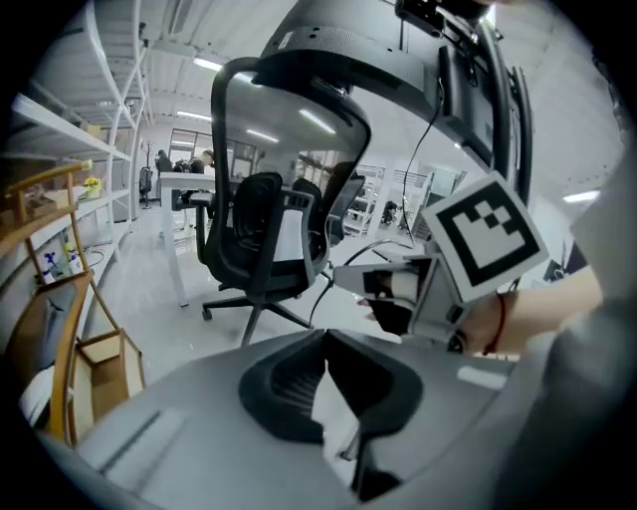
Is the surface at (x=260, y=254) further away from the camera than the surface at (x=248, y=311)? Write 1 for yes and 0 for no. 0
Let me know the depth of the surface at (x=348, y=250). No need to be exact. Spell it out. two hundred fifty-two centimetres
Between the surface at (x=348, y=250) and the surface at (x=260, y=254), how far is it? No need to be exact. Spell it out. two hundred nineteen centimetres
